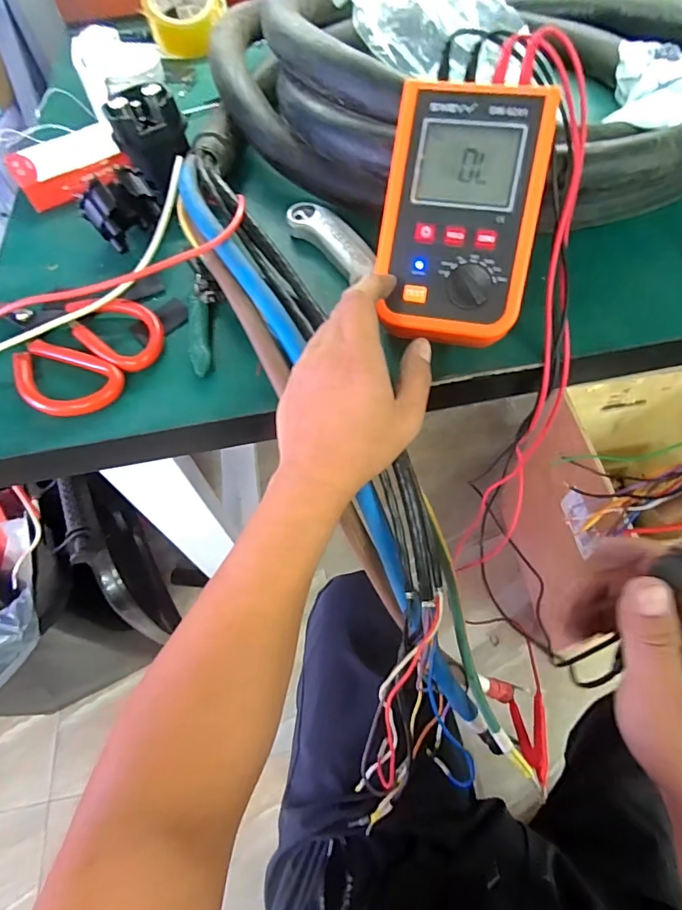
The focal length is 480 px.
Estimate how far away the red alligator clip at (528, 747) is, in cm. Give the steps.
Edge pixels: (534, 696), (544, 787)
Actual size ≈ 8.4 cm
Apparent size = sqrt((544 - 534)^2 + (787 - 696)^2) = 92 px
Distance from the camera = focal length * actual size / apparent size = 480 * 8.4 / 92 = 43.8 cm
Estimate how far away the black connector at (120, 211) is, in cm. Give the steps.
Edge pixels: (85, 190), (129, 250)
Actual size ≈ 6.8 cm
Apparent size = sqrt((129 - 85)^2 + (250 - 190)^2) = 74 px
Distance from the camera = focal length * actual size / apparent size = 480 * 6.8 / 74 = 44.1 cm
